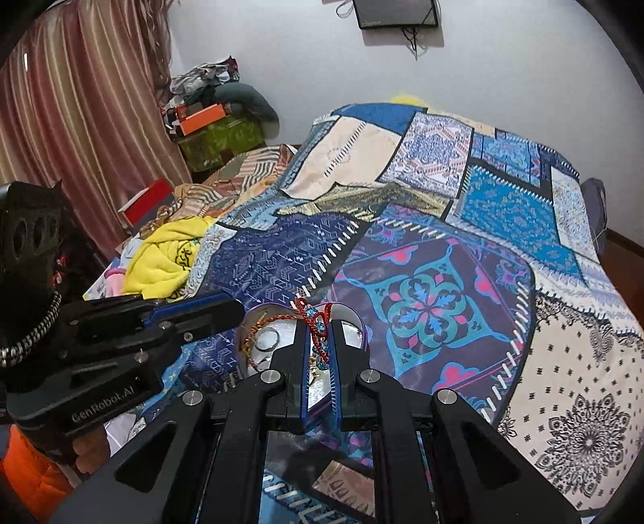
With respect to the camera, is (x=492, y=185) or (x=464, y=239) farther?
(x=492, y=185)

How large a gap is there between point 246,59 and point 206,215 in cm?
131.6

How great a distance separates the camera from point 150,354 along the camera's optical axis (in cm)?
8.4

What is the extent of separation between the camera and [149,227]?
772 millimetres

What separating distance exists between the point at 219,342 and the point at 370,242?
0.19 m

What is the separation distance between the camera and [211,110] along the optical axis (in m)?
1.18

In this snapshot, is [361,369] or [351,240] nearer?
[361,369]

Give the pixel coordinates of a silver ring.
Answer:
[269, 337]

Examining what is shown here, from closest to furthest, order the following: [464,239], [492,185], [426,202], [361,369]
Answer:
[361,369] < [464,239] < [426,202] < [492,185]

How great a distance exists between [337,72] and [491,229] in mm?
1314

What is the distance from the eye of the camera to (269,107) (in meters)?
1.38

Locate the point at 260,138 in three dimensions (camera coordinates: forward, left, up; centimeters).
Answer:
(159.9, 38.7, 92.5)

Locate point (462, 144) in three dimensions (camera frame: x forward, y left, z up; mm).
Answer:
(462, -354, 292)

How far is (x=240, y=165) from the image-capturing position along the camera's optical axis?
102.3 centimetres

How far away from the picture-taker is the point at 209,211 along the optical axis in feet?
2.49

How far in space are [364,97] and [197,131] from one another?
1020 millimetres

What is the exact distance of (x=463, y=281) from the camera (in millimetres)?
197

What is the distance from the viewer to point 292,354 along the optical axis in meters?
0.09
